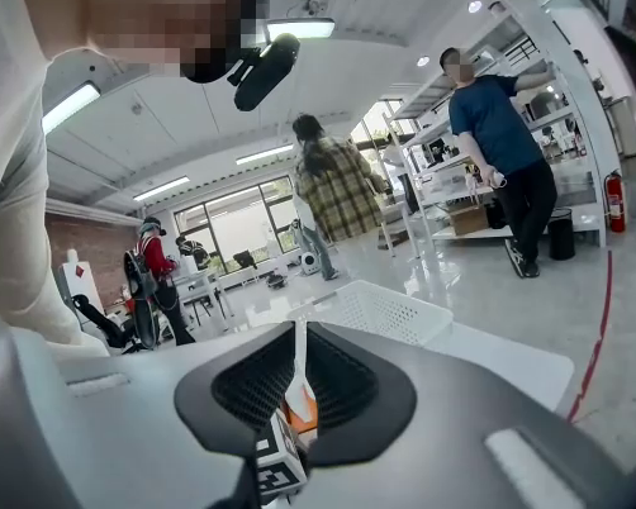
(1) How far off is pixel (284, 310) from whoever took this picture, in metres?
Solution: It's 2.40 m away.
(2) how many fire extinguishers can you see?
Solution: there's one fire extinguisher.
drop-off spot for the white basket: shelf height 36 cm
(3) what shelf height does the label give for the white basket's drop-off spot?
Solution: the label gives a shelf height of 36 cm.
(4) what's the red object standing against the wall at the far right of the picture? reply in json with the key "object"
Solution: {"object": "fire extinguisher"}
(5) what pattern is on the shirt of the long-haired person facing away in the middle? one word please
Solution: plaid
